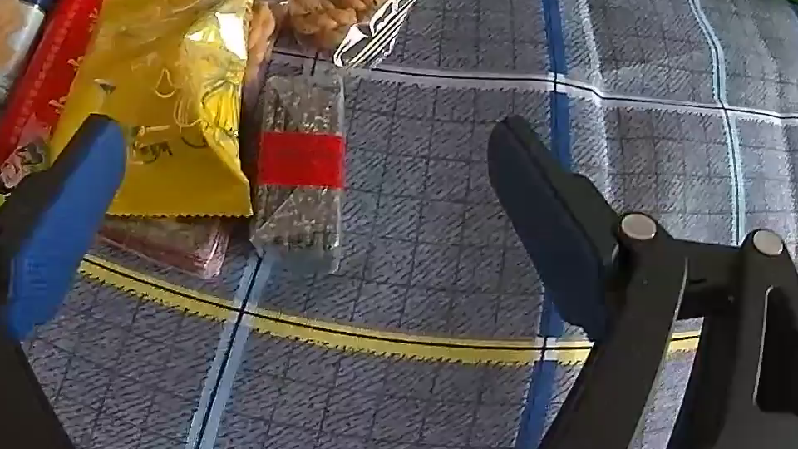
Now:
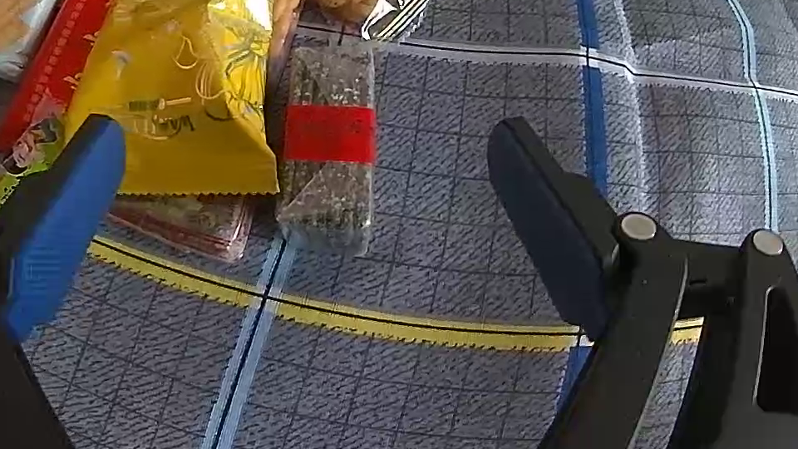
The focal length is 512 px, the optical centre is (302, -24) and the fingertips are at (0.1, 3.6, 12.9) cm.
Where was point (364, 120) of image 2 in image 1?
[333, 147]
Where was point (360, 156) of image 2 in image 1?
[329, 181]
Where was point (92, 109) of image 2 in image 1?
[88, 115]
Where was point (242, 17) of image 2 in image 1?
[218, 47]
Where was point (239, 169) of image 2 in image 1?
[214, 194]
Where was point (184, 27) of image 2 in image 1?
[163, 57]
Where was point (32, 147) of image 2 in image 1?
[18, 169]
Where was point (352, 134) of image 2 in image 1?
[321, 160]
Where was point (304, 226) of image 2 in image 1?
[277, 246]
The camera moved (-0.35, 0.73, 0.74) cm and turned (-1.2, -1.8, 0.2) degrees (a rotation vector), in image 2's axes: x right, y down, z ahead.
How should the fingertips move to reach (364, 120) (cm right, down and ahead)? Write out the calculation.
Same point in image 1: (333, 147)
Lens distortion: small
With the camera's turn undone = (333, 147) rotated by (1.2, 1.8, -0.2) degrees = (349, 135)
Parallax in x = 349 - 364 = -15 px
Pixels from centre = 349 - 302 = 47 px
Depth = (focal length × move right - pixels from centre × move ahead) / parallax = (512 × (-0.35) - 47 × 0.74) / (-15) = (-179.2 - 34.78) / (-15) = -213.98 / (-15) = 14.3 cm
Right of the camera ≈ 1.8 cm
Down from the camera ≈ 4.2 cm
From the fingertips = (right, down, depth) - fingertips = (1.8, 4.2, 14.3) - (0.1, 3.6, 12.9) = (1.7, 0.6, 1.4) cm
Would the fingertips close on that exact spot? maybe
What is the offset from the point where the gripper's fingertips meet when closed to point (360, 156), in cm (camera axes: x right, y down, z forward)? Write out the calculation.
Same point in image 1: (329, 181)
Lens distortion: too large to triangulate
Estimated depth ≈ 13.7 cm
Right of the camera ≈ 1.6 cm
Down from the camera ≈ 5.1 cm
From the fingertips = (right, down, depth) - fingertips = (1.6, 5.1, 13.7) - (0.1, 3.6, 12.9) = (1.5, 1.5, 0.8) cm
Would the fingertips close on that exact spot? maybe
